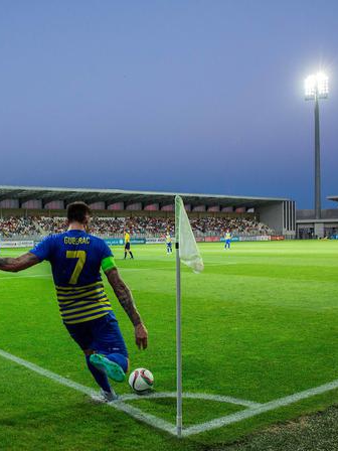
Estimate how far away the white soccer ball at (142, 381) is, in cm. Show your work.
Opposite edges: (128, 380), (154, 380)
Actual span ≈ 30.8 cm
Apparent span = 154 - 128 = 26 px
Focal length ≈ 490 px
Depth = focal length × actual span / apparent span = 490 × 30.8 / 26 = 580.5 cm
